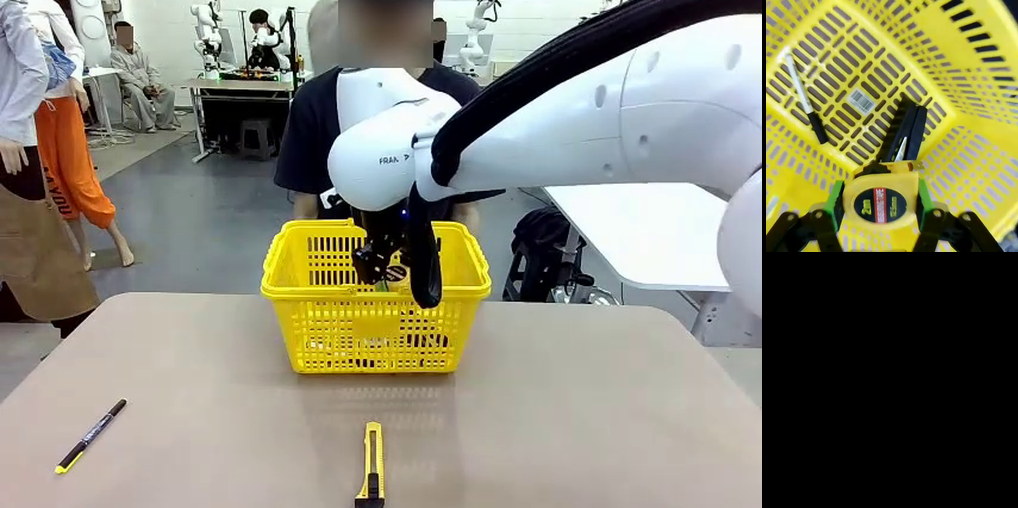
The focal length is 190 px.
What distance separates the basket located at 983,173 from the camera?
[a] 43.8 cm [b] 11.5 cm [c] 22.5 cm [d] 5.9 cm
c
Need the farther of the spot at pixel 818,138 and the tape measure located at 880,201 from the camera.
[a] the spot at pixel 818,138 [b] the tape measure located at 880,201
a
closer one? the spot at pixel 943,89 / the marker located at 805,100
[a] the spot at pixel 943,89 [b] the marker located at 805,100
b
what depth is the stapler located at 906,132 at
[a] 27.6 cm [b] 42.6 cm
a
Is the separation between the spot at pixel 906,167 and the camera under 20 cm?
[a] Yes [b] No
a
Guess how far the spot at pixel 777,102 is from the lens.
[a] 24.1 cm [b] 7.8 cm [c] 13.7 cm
a
